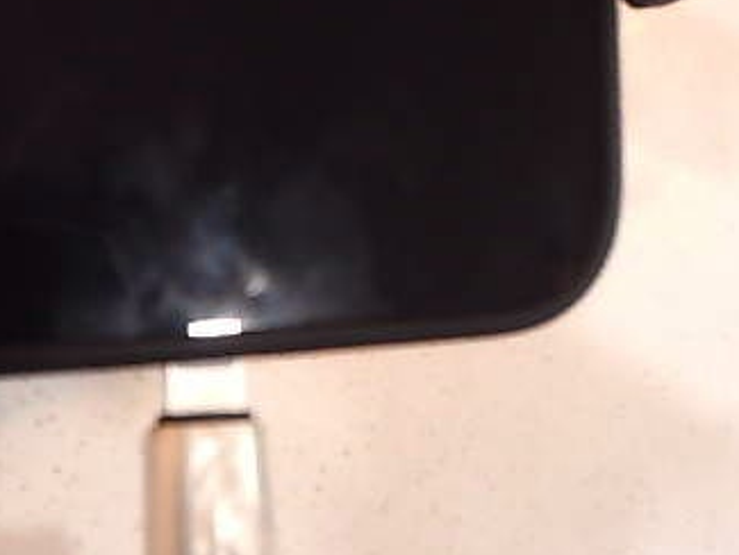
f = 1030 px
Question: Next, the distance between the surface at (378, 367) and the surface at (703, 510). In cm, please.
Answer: 10.3cm

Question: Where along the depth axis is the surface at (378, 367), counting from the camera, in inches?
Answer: 8.9in

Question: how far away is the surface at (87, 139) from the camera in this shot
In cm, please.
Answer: 7.4cm

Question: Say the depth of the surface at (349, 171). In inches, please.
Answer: 3.3in

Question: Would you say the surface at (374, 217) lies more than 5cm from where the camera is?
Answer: yep

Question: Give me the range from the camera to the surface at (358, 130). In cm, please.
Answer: 8.3cm

